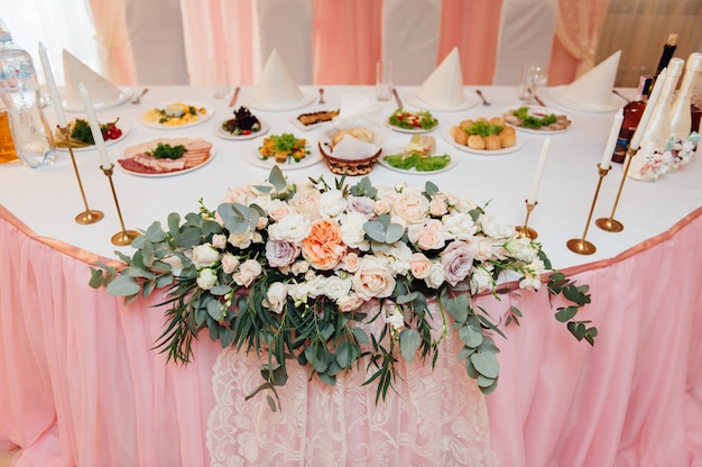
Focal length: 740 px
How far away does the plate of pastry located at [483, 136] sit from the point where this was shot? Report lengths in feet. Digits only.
7.2
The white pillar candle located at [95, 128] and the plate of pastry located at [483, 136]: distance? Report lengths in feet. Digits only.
3.6
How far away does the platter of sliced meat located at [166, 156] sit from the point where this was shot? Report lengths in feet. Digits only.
6.9
